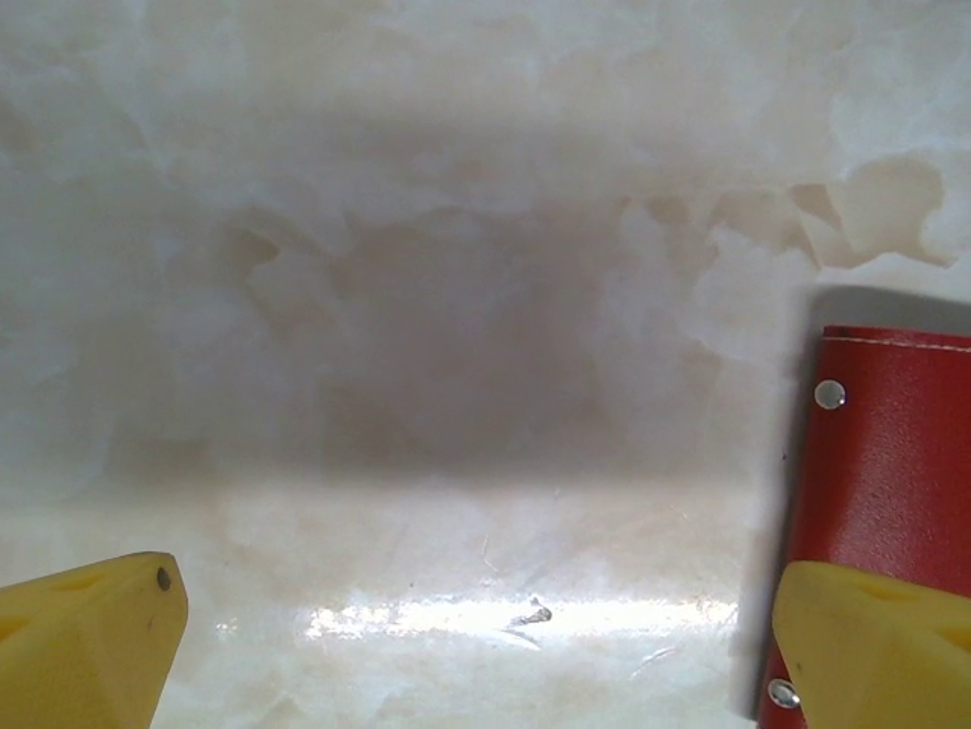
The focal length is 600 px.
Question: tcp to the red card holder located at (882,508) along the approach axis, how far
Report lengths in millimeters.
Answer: 40 mm.

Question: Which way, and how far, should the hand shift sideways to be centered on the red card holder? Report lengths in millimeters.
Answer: Right: 93 mm.

